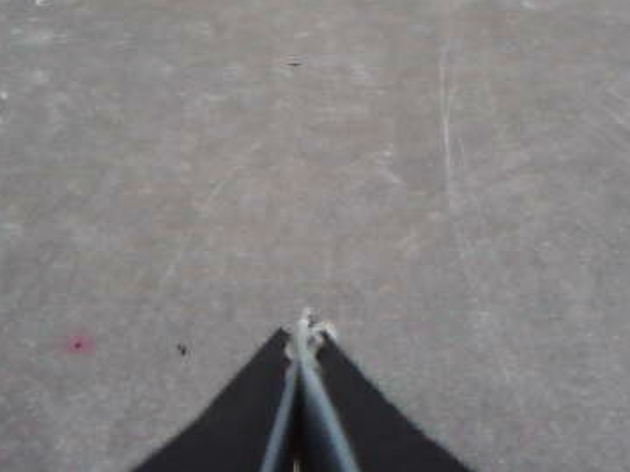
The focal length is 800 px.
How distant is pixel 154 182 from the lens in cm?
37.9

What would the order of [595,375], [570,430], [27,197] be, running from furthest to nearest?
[27,197] > [595,375] > [570,430]

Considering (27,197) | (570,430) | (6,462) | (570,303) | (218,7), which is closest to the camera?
(6,462)

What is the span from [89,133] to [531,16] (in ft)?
1.15

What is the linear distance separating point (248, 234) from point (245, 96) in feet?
0.43

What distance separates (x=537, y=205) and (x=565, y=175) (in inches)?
1.40

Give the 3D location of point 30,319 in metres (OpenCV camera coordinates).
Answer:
(-0.106, 0.031, 0.300)

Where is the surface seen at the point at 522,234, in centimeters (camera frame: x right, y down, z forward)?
(9.5, -0.1, 36.8)

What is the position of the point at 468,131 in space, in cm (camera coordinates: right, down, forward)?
(8.5, -5.8, 44.3)

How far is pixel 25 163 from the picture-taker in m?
0.38

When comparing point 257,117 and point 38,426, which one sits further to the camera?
point 257,117

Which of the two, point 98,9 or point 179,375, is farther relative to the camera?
point 98,9

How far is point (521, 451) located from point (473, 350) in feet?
0.15

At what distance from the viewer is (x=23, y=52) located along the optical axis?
1.577 ft

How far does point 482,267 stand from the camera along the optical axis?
0.35 metres

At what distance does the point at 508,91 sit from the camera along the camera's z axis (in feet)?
1.60

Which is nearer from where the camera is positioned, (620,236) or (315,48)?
(620,236)

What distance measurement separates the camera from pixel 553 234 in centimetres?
36.9

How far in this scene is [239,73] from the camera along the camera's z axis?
480 millimetres

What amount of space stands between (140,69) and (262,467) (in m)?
0.42

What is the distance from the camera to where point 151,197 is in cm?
36.9

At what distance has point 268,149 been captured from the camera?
411 millimetres

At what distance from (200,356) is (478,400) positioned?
0.10m
